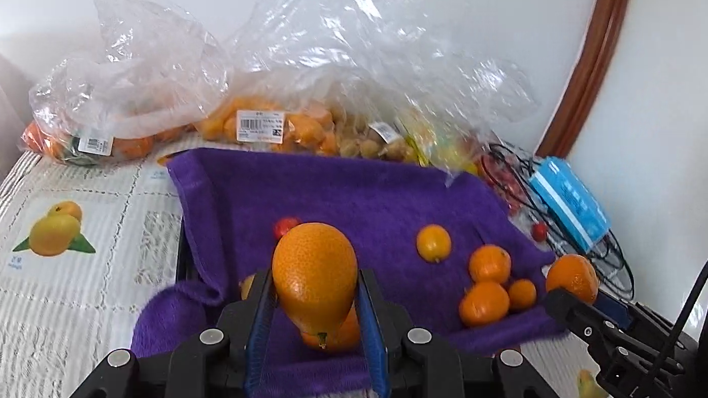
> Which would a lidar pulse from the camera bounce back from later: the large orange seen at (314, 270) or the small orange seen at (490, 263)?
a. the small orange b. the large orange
a
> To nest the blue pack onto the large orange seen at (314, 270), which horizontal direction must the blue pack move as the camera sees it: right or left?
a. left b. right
a
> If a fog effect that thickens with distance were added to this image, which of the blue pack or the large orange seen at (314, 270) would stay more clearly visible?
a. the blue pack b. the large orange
b
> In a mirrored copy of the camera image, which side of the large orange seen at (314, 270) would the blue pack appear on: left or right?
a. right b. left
b
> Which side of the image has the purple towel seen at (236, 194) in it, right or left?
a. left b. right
a
